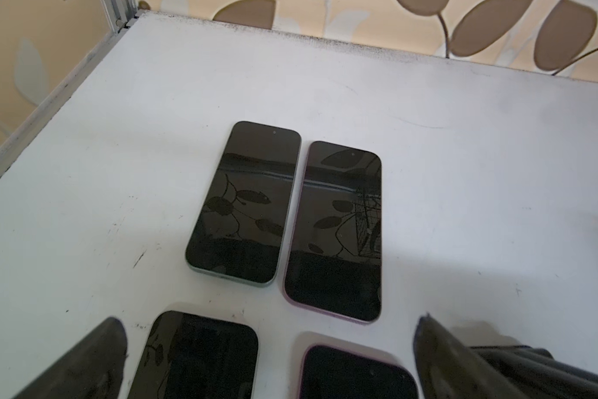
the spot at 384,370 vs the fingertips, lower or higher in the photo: lower
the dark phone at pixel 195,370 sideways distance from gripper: left by 0.046 meters
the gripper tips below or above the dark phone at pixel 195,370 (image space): above
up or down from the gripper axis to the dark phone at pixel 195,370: down
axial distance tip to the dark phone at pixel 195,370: 0.043 meters
